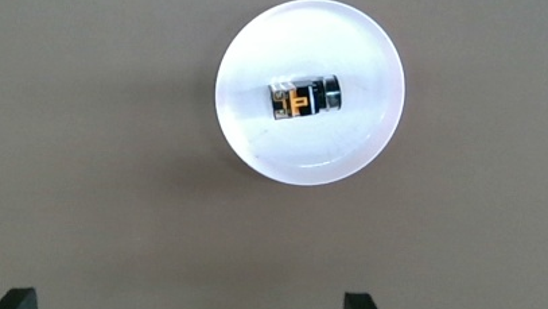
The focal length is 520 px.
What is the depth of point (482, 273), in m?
0.570
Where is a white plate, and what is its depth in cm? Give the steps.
Pixel: (309, 38)
Edge pixels: (216, 91), (404, 91)
Span in pixels = 404 - 216 = 188 px
Actual span ~ 18.4 cm
Distance = focal length * actual span / span in pixels = 520 * 18.4 / 188 = 50.9 cm
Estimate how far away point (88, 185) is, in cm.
54.6
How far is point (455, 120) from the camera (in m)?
0.533
